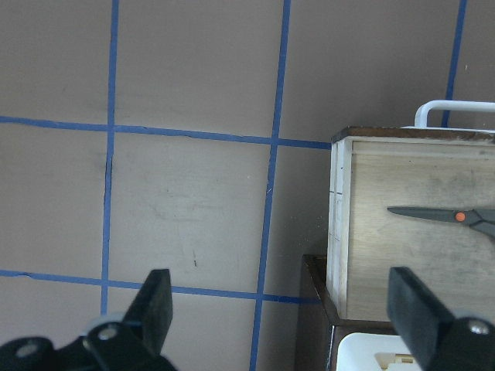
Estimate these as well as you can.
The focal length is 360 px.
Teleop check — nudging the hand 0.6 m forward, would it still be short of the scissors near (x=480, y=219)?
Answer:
no
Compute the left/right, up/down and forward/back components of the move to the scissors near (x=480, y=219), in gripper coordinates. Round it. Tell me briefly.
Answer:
Go 9 in right, 2 in down and 10 in forward.
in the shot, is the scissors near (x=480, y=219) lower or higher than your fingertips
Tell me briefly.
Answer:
The scissors near (x=480, y=219) is higher in the shot.
